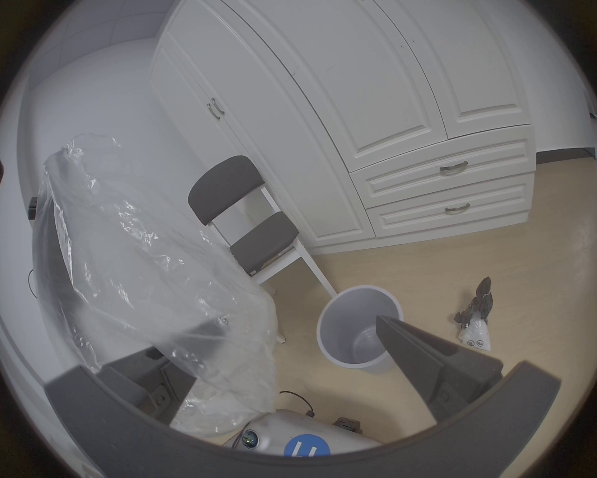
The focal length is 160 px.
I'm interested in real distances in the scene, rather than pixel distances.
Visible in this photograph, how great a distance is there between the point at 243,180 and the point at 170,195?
2.034 ft

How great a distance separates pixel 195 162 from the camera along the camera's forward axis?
0.92 metres

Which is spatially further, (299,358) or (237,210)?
(237,210)

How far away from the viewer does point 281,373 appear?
57.2 centimetres

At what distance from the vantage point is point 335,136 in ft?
1.78

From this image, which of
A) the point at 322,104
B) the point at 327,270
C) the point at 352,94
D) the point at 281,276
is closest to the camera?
the point at 352,94

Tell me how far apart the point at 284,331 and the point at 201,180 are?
861 millimetres

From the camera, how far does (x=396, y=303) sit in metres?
0.34

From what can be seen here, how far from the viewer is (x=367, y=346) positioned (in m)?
0.49

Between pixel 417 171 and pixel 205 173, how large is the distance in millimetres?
918

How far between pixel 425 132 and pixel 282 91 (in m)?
0.54

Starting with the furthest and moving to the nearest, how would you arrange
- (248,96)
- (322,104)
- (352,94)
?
1. (248,96)
2. (322,104)
3. (352,94)

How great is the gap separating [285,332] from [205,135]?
1.17 m

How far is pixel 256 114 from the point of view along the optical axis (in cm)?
58.6

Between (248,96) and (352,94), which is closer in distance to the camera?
(352,94)

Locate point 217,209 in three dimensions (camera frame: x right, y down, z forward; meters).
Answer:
(-0.402, -0.149, 0.745)

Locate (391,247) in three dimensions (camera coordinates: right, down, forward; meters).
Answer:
(0.491, 0.043, 0.776)

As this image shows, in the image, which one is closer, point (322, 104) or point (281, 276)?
point (322, 104)

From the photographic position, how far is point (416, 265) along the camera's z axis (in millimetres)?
616

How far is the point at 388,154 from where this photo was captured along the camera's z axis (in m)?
0.50

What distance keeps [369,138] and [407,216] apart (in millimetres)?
375

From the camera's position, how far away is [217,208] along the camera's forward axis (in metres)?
0.74

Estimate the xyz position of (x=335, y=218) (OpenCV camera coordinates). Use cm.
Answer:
(19.0, -10.7, 82.1)
